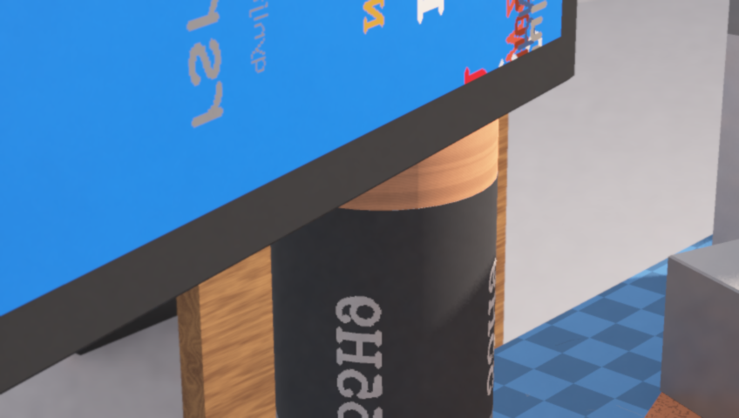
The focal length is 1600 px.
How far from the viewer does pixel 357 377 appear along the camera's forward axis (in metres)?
0.395

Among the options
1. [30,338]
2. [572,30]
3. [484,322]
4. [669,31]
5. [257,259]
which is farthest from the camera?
[669,31]

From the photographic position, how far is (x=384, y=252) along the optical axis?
1.254 feet

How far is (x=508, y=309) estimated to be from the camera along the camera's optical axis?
2352 millimetres

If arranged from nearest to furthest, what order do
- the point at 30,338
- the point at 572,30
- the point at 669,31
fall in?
the point at 30,338 → the point at 572,30 → the point at 669,31

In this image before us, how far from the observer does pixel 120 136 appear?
22.4 cm

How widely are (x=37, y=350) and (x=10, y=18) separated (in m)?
0.046

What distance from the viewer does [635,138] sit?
311.0cm

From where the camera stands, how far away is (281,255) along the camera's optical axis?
1.309 feet

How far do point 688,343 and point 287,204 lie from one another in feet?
0.851

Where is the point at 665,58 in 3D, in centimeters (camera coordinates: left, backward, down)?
(-67.7, -365.6, -34.4)

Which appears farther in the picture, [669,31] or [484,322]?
[669,31]

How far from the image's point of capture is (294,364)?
0.405 meters

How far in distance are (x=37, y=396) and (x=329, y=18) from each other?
6.263 ft

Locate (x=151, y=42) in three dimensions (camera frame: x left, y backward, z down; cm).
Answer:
(3.1, -22.6, -2.4)

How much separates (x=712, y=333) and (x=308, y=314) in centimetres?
14.8

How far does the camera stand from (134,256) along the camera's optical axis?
23.2cm

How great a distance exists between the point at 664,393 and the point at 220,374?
46.29 inches

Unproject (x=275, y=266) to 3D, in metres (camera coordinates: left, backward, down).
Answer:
(0.024, -0.404, 0.015)

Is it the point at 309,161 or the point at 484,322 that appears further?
the point at 484,322

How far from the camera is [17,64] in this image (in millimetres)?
204

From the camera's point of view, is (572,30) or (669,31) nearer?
(572,30)
